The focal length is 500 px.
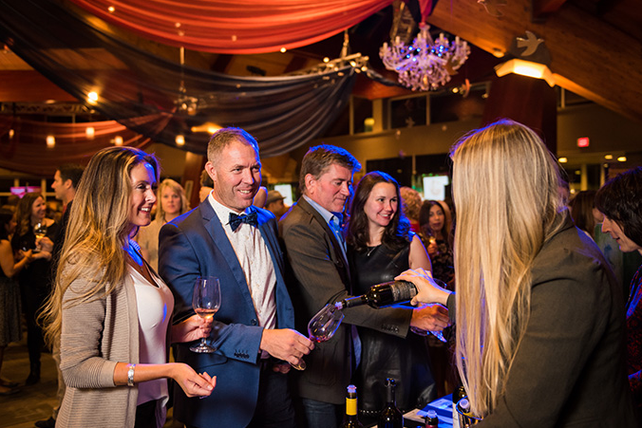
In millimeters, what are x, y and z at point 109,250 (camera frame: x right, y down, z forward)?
(-678, 116, 1613)

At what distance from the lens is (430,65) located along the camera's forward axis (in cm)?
680

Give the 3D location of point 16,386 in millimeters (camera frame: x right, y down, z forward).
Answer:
(-2955, 1678, 4876)

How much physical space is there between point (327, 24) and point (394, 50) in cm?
367

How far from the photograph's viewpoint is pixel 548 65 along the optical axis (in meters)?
4.22

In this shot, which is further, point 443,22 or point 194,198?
point 194,198

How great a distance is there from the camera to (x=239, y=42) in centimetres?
313

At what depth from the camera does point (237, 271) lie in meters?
1.94

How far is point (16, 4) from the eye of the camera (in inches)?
95.1

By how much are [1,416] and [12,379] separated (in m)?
1.15

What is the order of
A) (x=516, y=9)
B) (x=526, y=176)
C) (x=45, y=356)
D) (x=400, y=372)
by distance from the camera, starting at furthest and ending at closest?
(x=45, y=356) > (x=516, y=9) > (x=400, y=372) > (x=526, y=176)

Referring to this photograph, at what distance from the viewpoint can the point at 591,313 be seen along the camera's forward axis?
3.32 ft

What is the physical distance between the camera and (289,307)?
6.79 ft

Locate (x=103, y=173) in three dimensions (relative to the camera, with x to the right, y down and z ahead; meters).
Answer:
(-0.73, -0.14, 1.69)

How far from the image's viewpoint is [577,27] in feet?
14.7

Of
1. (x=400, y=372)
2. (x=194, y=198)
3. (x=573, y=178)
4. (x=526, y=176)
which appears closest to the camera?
(x=526, y=176)

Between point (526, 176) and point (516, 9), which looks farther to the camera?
point (516, 9)

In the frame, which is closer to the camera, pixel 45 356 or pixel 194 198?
pixel 45 356

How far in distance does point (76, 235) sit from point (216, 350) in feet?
2.03

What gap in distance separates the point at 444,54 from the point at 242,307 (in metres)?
6.13

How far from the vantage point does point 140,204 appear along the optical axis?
1752mm

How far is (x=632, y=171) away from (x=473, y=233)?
4.17 feet

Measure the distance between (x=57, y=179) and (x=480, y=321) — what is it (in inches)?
130
